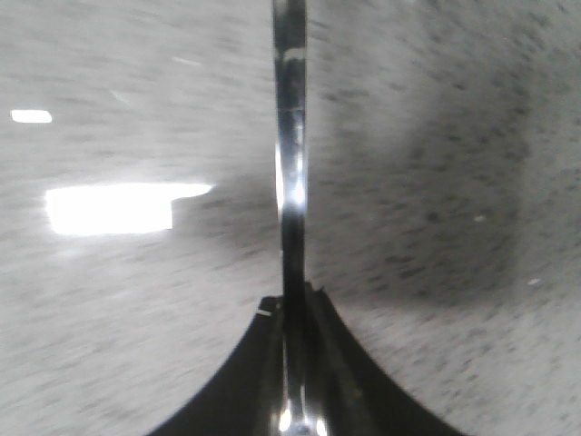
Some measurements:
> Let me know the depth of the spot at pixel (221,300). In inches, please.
6.2in
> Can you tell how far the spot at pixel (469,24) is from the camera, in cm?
13.0cm
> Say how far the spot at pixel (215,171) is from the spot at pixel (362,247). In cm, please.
5.5cm
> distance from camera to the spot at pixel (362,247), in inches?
5.9in
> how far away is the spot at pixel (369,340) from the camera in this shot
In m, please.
0.158m
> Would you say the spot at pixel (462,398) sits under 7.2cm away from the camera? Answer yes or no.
no
